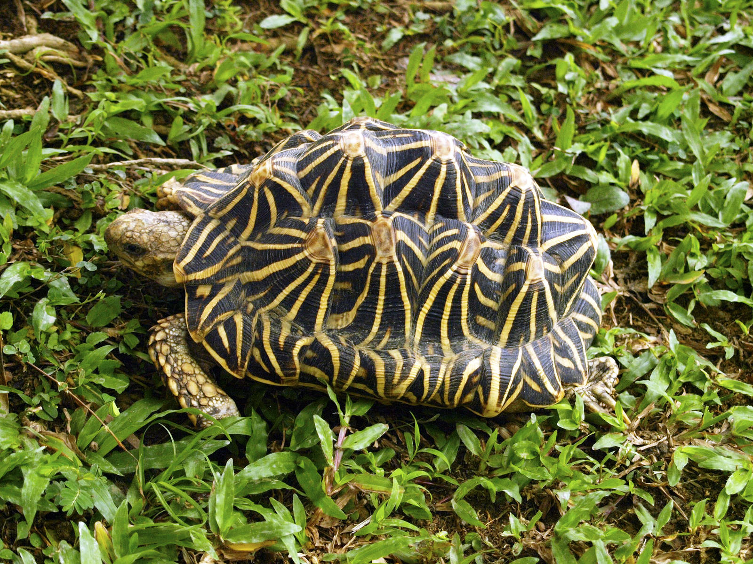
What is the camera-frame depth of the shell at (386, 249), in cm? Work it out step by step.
Edge pixels: (178, 249), (600, 311)
True size across the view ≈ 24.6 cm
Size in the image = √((600 - 178)² + (311 - 249)²) = 427 px
Focal length ≈ 1960 px
Depth = focal length · true size / size in the image = 1960 · 24.6 / 427 = 112.9 cm
